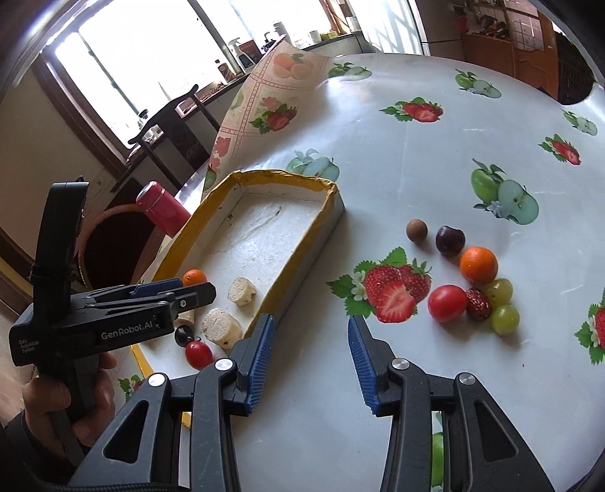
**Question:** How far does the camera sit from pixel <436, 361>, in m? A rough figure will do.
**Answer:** 0.15 m

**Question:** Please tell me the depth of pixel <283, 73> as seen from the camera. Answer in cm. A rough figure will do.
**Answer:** 37 cm

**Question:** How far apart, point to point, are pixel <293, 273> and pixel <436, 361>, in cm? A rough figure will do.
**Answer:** 15 cm

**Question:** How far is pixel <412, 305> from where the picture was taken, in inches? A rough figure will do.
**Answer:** 7 in

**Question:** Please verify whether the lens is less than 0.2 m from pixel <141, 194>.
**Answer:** no

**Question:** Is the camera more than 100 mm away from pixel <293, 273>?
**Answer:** yes

